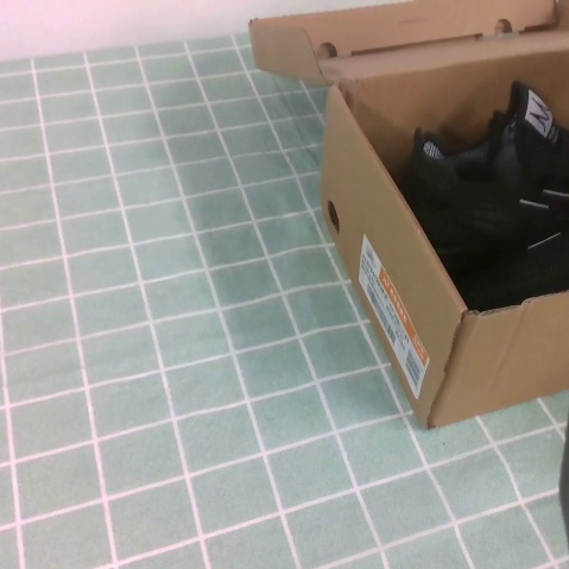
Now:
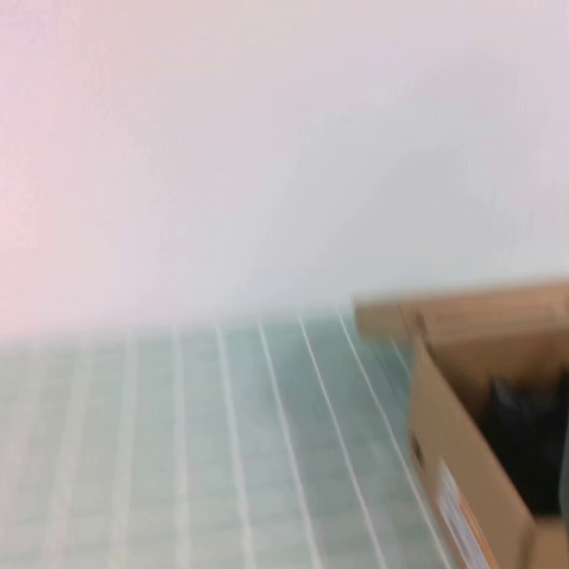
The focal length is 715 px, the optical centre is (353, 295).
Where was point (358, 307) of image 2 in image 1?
[250, 28]
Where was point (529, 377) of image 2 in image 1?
[453, 118]
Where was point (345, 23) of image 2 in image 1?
out of view
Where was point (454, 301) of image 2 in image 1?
[366, 20]
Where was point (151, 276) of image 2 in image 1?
out of view
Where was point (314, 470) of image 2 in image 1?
[210, 231]
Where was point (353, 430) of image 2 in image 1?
[252, 182]
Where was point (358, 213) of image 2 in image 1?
out of view
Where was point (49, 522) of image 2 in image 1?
out of view
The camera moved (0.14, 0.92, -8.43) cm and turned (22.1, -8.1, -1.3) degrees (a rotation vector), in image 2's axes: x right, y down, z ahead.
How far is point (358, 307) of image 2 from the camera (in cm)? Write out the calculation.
Same point in image 1: (250, 28)
Lens distortion: small
With the camera's turn undone = (250, 28) rotated by (-22.1, 8.1, 1.3) degrees = (359, 316)
Shift in y = 316 - 307 = 9 px, too small to triangulate
Estimated depth: about 72.7 cm
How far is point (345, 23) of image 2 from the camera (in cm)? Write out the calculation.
Same point in image 1: out of view, so can't triangulate
Estimated depth: about 63.8 cm
